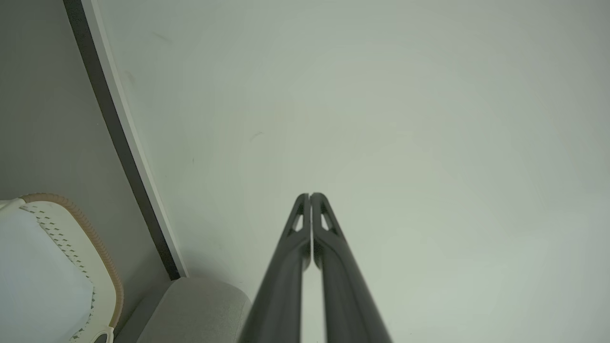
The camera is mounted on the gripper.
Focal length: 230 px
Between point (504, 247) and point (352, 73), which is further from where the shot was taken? Point (504, 247) is more distant.
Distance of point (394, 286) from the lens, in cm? Maybe 82.5 centimetres.
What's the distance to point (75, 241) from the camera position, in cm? 37.6 centimetres, roughly.
